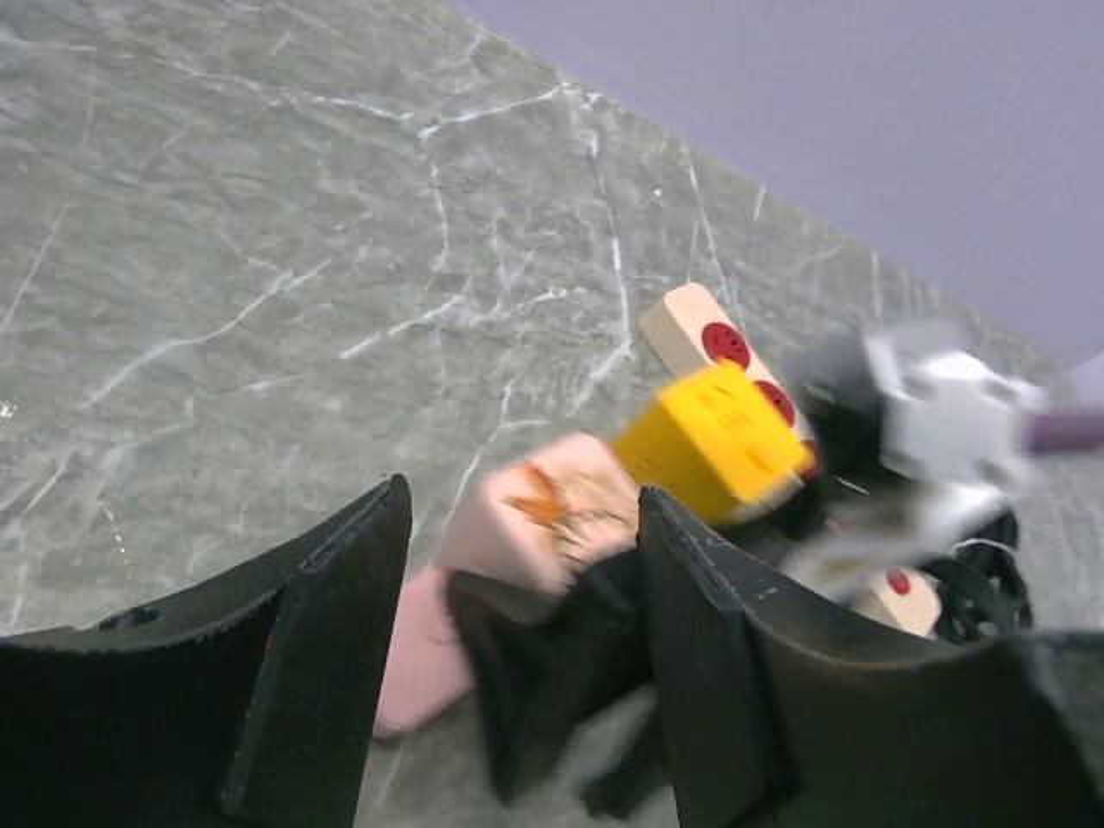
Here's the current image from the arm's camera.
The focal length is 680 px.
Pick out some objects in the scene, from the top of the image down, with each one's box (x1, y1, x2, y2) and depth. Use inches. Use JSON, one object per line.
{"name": "wooden block with red dots", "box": [638, 283, 940, 637], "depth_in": 16.1}
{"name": "yellow cube", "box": [611, 361, 812, 524], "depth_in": 11.1}
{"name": "pink block", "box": [438, 433, 638, 595], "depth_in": 8.7}

